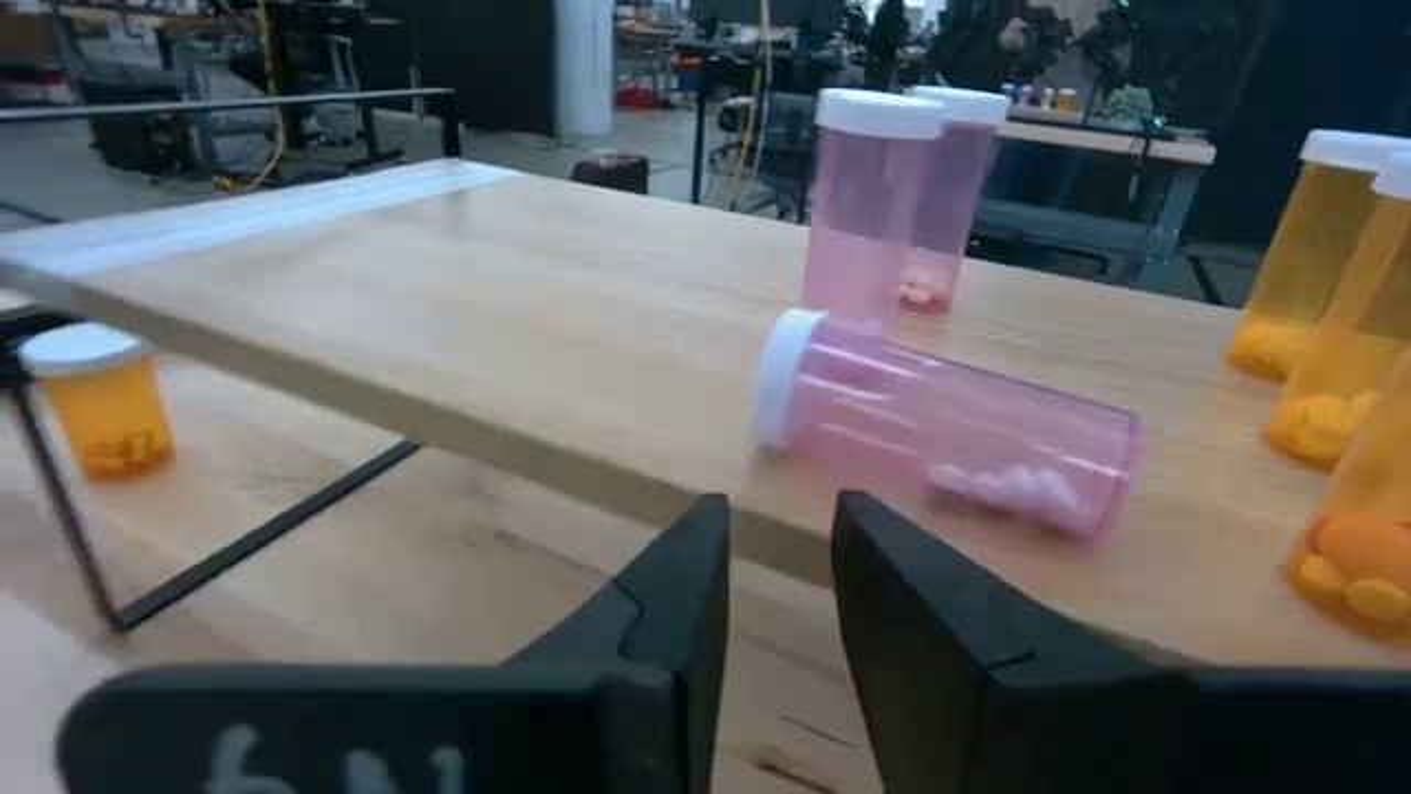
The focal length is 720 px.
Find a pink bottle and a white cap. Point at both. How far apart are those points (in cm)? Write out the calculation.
Pink bottle: at (905, 417), depth: about 13.9 cm
White cap: at (874, 113), depth: about 14.4 cm
Offset in the image plane: about 6.2 cm
Depth offset = 14.4 - 13.9 = 0.5 cm
Straight-line distance = sqrt(offset in the image plane^2 + depth offset^2) = sqrt(6.2^2 + 0.5^2) = 6.2 cm
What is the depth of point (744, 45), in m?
2.890
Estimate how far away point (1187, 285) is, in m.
3.373
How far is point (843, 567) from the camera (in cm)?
9.6
